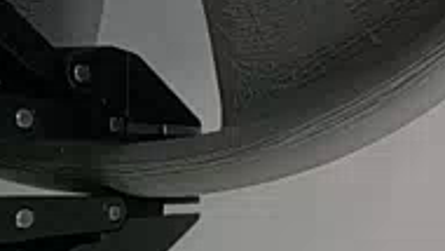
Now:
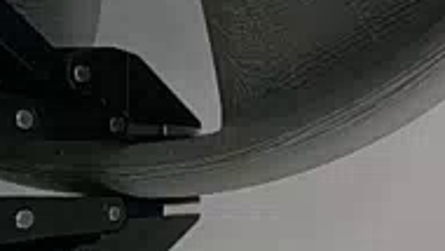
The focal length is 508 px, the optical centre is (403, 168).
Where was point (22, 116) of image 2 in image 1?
on the gripper
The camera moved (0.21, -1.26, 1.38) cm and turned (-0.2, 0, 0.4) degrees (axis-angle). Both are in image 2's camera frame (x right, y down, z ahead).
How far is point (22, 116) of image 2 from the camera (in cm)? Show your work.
Same point in image 1: it moves with the camera, so can't triangulate
Depth by eye: about 10.1 cm
